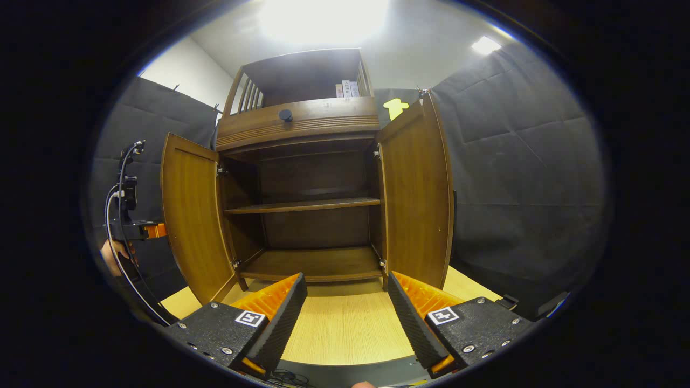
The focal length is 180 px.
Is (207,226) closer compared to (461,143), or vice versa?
(207,226)

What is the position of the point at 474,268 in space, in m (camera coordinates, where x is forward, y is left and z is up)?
(0.676, -0.694, -0.430)

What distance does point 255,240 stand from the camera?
2.338ft

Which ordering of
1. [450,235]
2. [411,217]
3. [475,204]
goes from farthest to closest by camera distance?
[475,204] → [411,217] → [450,235]

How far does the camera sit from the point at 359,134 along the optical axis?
0.49m

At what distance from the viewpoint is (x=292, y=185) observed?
81.8 centimetres

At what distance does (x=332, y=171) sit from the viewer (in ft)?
2.70

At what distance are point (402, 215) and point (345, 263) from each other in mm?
393

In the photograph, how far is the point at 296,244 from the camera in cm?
86.0

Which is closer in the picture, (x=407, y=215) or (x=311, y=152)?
(x=407, y=215)

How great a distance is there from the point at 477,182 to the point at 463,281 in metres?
0.55

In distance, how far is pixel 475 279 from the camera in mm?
651

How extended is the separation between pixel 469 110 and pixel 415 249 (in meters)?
0.94

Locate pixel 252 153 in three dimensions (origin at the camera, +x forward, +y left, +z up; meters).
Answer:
(0.530, 0.330, 0.179)

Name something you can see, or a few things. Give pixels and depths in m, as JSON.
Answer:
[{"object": "dark round knob", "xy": [285, 115], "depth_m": 0.430}, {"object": "pale wooden table", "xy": [345, 328], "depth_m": 0.358}, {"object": "bottom board", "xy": [315, 264], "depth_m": 0.661}]

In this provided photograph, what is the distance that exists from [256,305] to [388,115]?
1.47 meters

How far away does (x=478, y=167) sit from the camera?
0.69 metres

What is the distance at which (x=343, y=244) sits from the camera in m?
0.88
